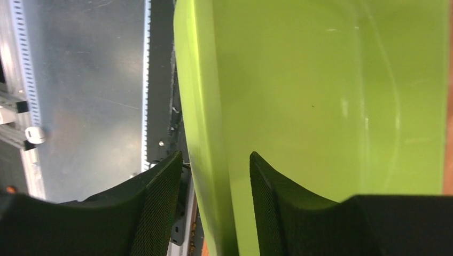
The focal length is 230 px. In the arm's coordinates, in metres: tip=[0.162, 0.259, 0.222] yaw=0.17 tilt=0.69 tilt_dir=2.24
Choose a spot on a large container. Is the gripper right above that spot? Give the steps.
Large container: at (313, 76)
Going straight down, the gripper lands at: (243, 130)
Error right in the image ≈ 0.052 m
Error up in the image ≈ 0.045 m
Image right, in the arm's axes = (cos(yaw), sin(yaw)) = (cos(0.17), sin(0.17)) = (0.986, 0.169)
Image up, in the arm's axes = (-sin(yaw), cos(yaw)) = (-0.169, 0.986)
Move = error right × image right + error up × image up = 0.052 × (0.986, 0.169) + 0.045 × (-0.169, 0.986) = (0.044, 0.053) m
New position = tip + move = (0.162, 0.259) + (0.044, 0.053) = (0.206, 0.312) m
Distance to move = √(0.044² + 0.053²) = 0.069 m
Lined up (within 0.02 m)? 0.069 ≥ 0.02, so no
